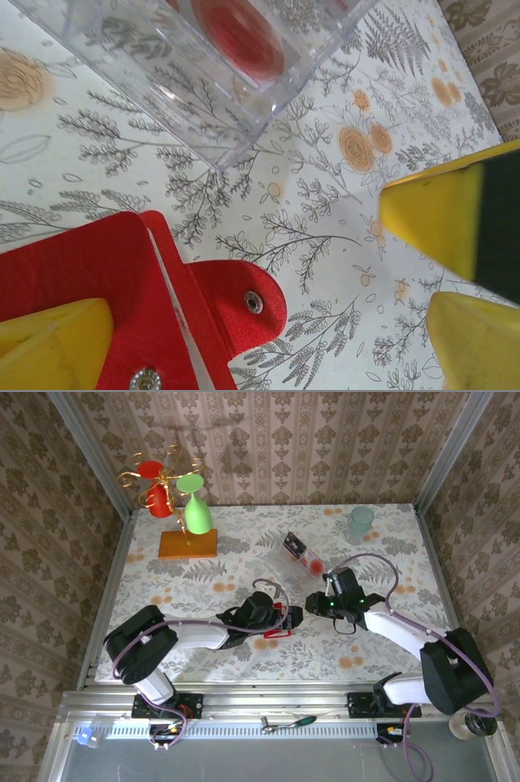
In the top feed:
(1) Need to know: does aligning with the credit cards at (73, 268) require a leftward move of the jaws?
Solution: yep
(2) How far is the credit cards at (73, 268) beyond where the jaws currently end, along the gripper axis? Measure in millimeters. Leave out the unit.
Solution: 10
